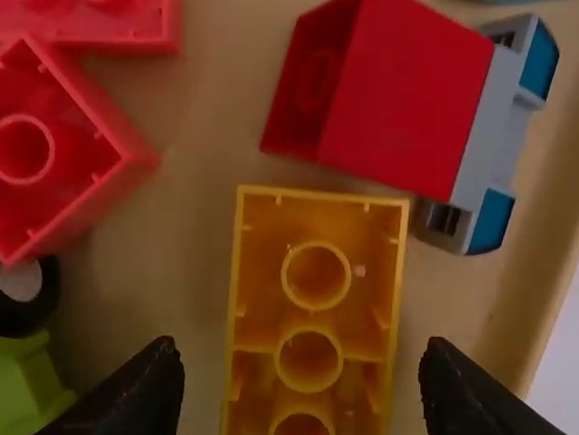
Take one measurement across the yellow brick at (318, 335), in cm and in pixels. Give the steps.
Physical size: about 3.2 cm
Edges: (227, 328), (396, 341)
Apparent size = sqrt((396 - 227)^2 + (341 - 328)^2) = 169 px
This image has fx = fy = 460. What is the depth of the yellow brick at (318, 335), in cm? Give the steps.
Distance from the camera = focal length * physical size / apparent size = 460 * 3.2 / 169 = 8.7 cm
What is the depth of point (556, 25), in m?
0.105
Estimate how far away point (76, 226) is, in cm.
9.5
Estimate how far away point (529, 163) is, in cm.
10.6
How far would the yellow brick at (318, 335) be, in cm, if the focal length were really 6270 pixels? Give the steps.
Distance from the camera = focal length * physical size / apparent size = 6270 * 3.2 / 169 = 118.7 cm
